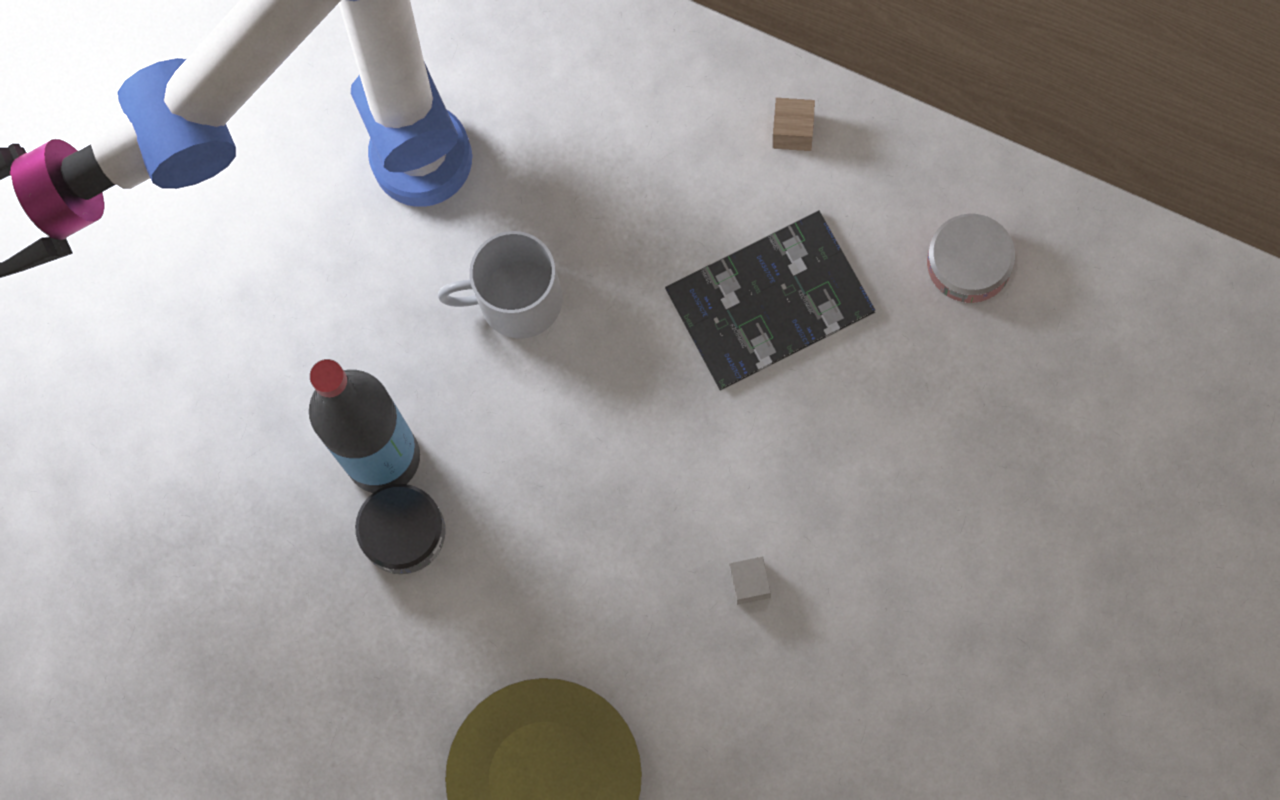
In camera coordinates, the block at pixel (750,580) has a depth of 2.19 metres.
Seen from the camera, the point at (695,150) lies at a depth of 2.33 metres.
The bottle at pixel (361,426) appears at a camera distance of 2.05 metres.
The vector from the bottle at pixel (361,426) to the can at pixel (400,529) has a length of 0.18 metres.
From where the picture was taken, the can at pixel (400,529) is about 2.21 metres away.
The camera sees the point at (418,604) at a depth of 2.22 metres.
